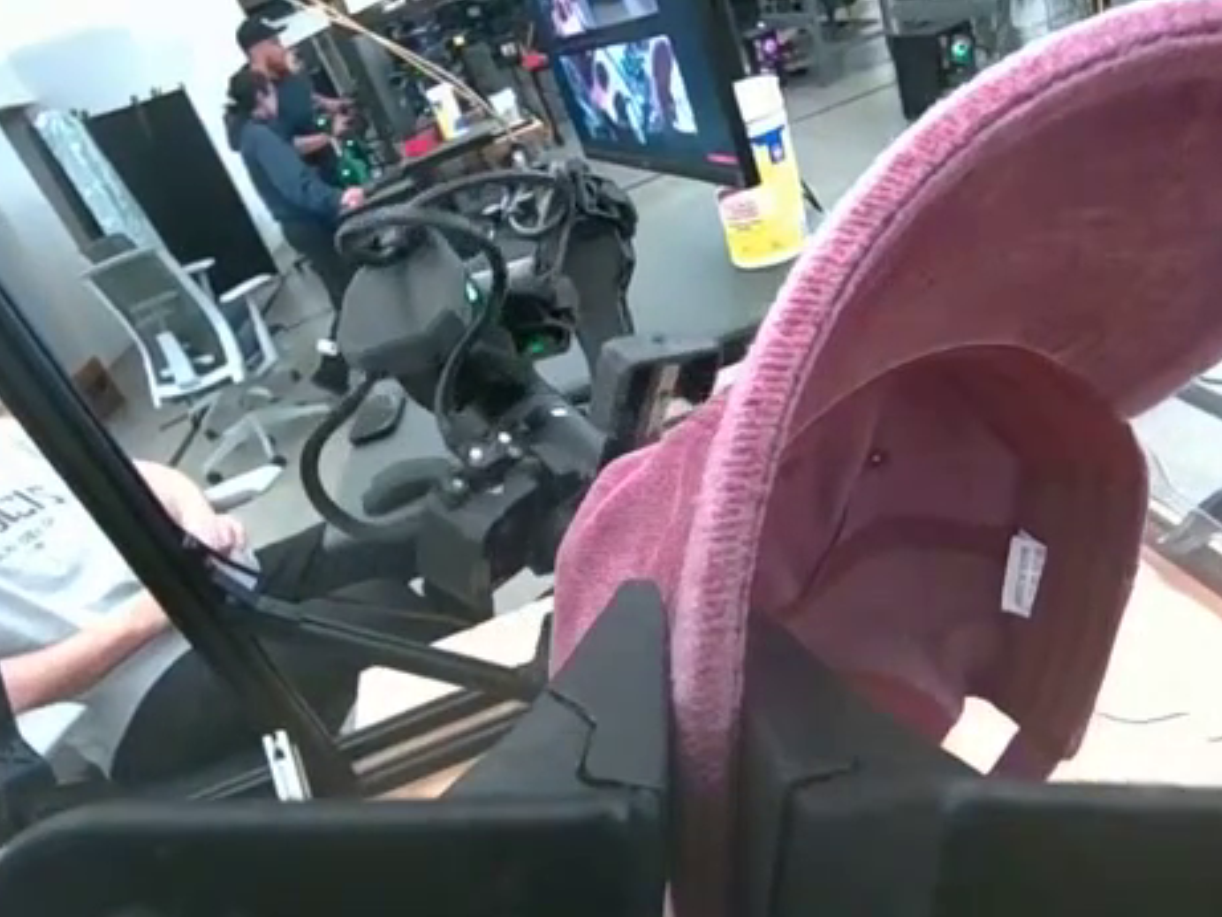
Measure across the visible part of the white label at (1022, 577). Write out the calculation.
Actual size ~ 1.6 cm
Endpoints: (1016, 616), (1029, 537)
Size in pixels = sqrt((1029 - 1016)**2 + (616 - 537)**2) = 80 px
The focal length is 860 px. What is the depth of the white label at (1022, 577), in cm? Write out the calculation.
Distance from the camera = focal length * actual size / size in pixels = 860 * 1.6 / 80 = 17.2 cm
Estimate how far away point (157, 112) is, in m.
4.396
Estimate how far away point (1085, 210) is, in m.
0.120
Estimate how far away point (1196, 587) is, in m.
0.652
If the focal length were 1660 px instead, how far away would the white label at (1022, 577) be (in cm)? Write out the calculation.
Distance from the camera = focal length * actual size / size in pixels = 1660 * 1.6 / 80 = 33.2 cm
